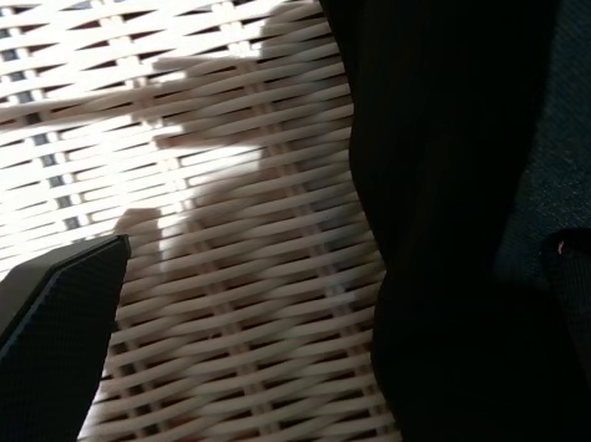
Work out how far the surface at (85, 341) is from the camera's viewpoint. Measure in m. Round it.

0.09 m

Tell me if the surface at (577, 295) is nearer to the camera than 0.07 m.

no

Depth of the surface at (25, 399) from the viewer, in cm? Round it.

7 cm

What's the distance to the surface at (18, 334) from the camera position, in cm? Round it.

7 cm

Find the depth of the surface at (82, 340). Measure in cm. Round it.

9 cm

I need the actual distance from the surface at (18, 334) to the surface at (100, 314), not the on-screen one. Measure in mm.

28 mm

